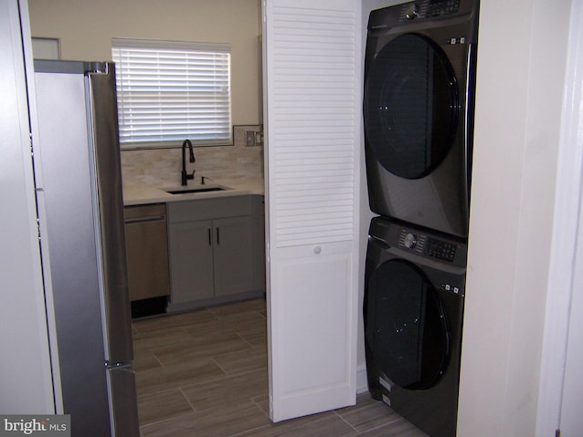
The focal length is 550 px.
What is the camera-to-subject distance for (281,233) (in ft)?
8.48

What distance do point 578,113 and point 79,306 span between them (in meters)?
1.79

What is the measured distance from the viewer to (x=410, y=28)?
7.60ft

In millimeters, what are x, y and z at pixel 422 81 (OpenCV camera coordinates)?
(536, -560, 2252)

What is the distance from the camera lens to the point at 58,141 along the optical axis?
176 centimetres

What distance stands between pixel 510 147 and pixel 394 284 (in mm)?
995

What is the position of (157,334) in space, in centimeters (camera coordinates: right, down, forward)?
(-92, 80, 381)

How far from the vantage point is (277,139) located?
2.48 m

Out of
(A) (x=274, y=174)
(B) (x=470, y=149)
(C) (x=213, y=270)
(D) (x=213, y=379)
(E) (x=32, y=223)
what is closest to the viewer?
(E) (x=32, y=223)

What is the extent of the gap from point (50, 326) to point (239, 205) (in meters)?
2.69

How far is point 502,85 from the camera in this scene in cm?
178

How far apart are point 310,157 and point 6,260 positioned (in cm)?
143

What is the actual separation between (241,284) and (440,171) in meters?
2.46

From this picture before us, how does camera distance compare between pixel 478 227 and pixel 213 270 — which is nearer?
pixel 478 227

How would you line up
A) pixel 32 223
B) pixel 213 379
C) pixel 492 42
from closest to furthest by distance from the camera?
pixel 32 223 → pixel 492 42 → pixel 213 379

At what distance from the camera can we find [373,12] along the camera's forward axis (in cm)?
255

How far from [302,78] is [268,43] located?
22 cm

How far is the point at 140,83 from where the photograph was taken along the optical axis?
14.2ft

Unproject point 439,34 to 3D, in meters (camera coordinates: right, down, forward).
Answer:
(0.58, -0.72, 2.16)

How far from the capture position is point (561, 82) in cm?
179

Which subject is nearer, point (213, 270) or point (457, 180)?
point (457, 180)

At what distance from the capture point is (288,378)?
8.88 ft
